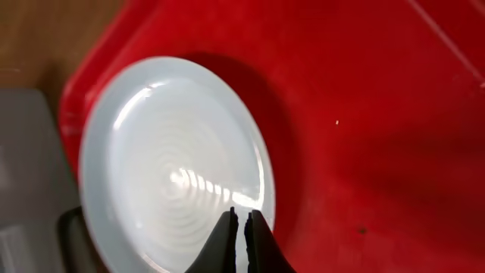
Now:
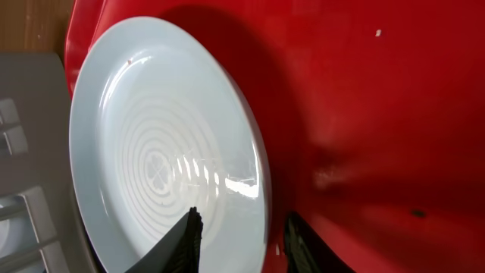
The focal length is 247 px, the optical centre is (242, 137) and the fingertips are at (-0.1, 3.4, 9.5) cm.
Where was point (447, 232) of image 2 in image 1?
[379, 243]
